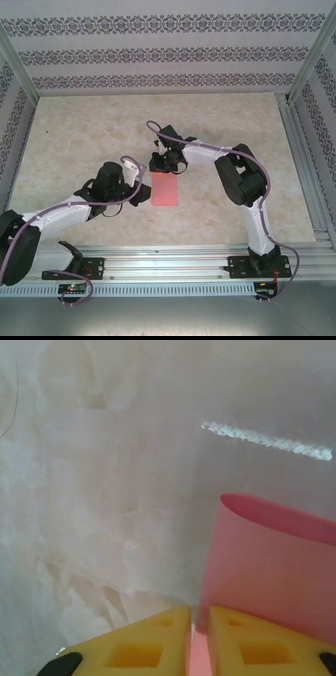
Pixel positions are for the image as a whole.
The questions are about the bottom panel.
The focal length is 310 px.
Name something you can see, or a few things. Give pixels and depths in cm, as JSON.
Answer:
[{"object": "thin pink-red folded paper sheet", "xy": [326, 602], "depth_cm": 7.1}]

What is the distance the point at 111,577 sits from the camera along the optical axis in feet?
0.382

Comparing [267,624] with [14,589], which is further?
[14,589]

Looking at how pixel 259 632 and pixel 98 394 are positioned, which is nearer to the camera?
pixel 259 632

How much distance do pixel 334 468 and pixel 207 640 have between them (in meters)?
0.062

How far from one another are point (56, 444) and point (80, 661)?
8.2 centimetres

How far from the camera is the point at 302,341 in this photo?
0.063 m

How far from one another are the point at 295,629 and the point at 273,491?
3.6 cm

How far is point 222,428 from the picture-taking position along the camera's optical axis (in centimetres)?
7.8

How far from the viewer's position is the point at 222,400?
0.251ft

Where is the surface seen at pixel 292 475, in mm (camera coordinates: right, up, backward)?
(29, 8, -70)

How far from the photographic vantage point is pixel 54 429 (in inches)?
4.67

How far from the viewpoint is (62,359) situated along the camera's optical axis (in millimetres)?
108

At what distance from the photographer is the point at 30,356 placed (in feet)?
0.389

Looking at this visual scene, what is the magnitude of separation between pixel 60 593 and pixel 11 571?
0.127 ft

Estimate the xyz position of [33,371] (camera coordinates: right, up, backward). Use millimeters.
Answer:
(-50, 51, -119)

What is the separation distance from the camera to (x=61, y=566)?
13.4 cm

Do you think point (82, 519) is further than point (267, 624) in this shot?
Yes
